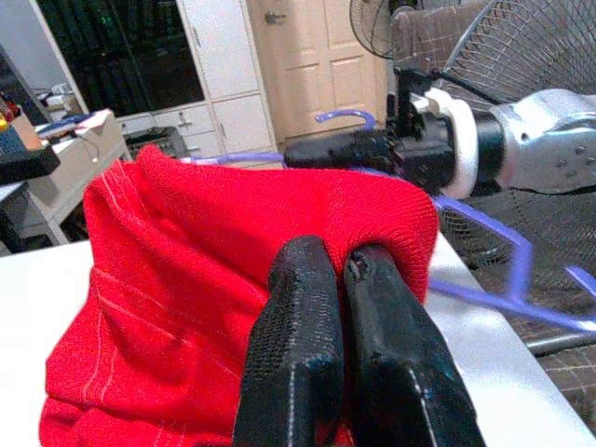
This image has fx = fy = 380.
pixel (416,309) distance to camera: 6.6 centimeters
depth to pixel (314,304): 6.5 centimeters
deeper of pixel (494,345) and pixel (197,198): pixel (494,345)
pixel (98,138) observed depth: 115.0 centimeters
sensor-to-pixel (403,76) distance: 24.6 centimeters
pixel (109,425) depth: 22.3 centimeters
